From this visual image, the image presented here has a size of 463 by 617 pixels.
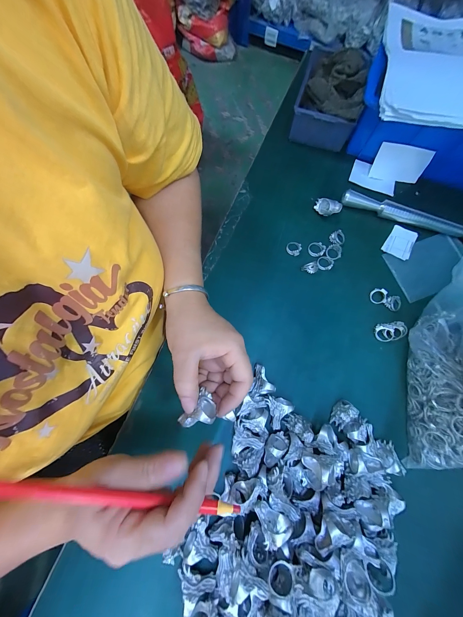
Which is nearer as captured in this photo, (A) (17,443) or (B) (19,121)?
(B) (19,121)

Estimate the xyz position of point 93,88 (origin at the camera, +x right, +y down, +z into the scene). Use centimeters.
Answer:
(-7.6, -12.1, 12.4)

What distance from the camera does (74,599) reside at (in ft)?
0.77

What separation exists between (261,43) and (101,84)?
7.468 ft

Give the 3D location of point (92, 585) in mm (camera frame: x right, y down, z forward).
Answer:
(-148, 295, 240)

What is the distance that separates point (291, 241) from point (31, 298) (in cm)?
30.8

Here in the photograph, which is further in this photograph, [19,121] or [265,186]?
[265,186]

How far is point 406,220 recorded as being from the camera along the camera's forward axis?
338 millimetres

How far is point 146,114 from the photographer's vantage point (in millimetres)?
154

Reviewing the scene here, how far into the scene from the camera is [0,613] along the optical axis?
66.6cm

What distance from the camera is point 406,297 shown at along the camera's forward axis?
0.32m

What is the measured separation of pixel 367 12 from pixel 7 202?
193.4 centimetres

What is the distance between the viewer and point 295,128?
35.9cm

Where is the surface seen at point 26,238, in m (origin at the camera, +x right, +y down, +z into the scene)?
(-0.108, -0.037, 0.119)

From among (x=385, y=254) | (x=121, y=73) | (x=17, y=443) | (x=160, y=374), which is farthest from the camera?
(x=385, y=254)

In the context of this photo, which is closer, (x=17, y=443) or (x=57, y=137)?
(x=57, y=137)

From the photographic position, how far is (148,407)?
0.28m

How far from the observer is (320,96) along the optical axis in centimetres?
35.7

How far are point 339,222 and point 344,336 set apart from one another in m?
0.18

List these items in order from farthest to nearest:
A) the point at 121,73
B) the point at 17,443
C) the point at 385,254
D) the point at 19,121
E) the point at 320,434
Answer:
the point at 385,254
the point at 320,434
the point at 17,443
the point at 121,73
the point at 19,121

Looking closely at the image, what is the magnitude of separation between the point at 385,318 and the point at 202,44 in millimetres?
2189

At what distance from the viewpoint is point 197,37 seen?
150.7 centimetres

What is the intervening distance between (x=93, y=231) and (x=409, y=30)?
498 mm
